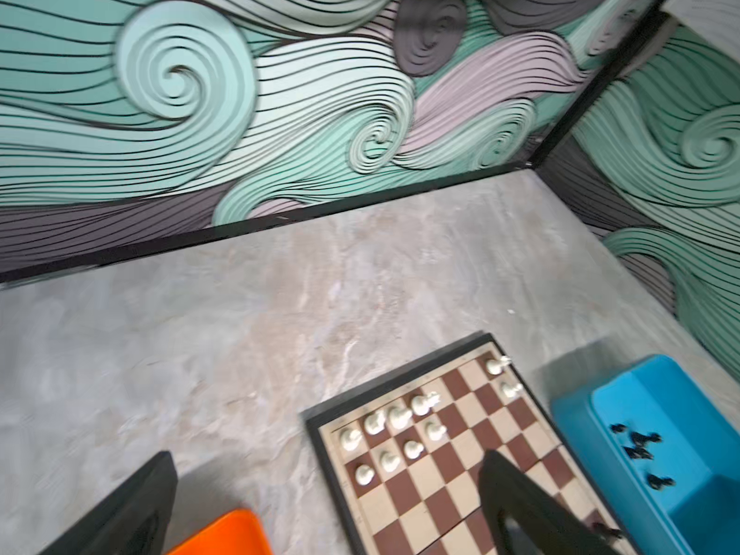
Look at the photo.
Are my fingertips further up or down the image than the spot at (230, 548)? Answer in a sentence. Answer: The fingertips are further up in the image.
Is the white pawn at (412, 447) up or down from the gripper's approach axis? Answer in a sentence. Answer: For pointing at the white pawn at (412, 447), the required vertical shift in the end effector's frame is down.
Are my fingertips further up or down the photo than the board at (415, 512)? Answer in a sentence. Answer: The fingertips are further up in the photo.
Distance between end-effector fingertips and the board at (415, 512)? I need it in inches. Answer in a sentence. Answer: The board at (415, 512) is located 11.5 inches from the end effector's fingertips.
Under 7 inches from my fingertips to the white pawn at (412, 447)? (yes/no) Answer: no
